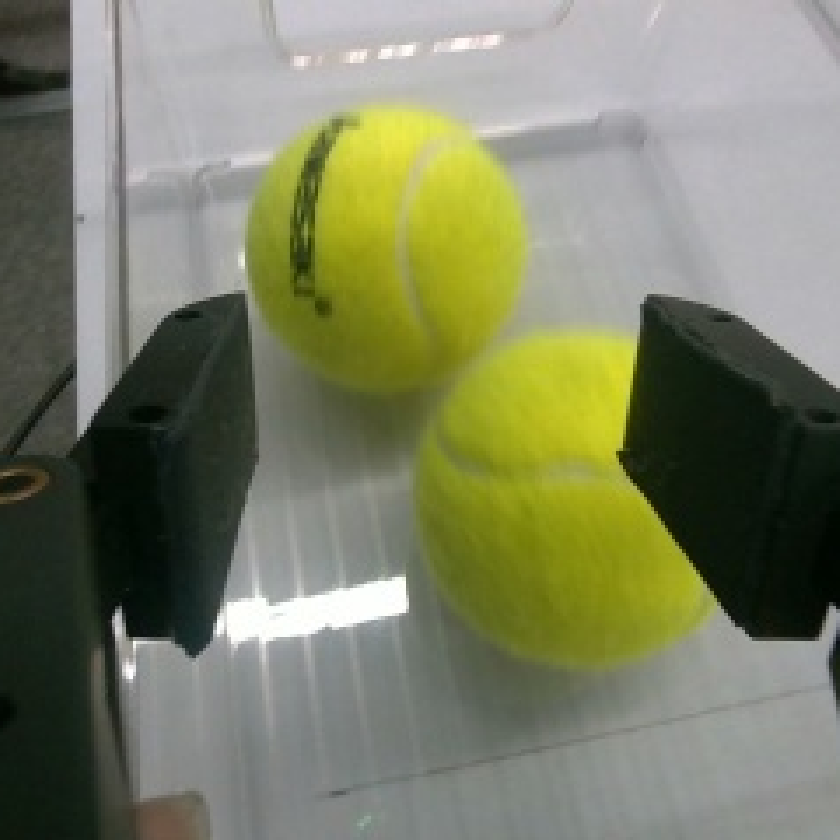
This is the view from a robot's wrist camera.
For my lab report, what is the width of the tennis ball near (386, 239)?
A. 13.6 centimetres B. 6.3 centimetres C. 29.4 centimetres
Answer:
B.
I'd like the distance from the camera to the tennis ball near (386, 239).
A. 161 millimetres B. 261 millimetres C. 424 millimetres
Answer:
A.
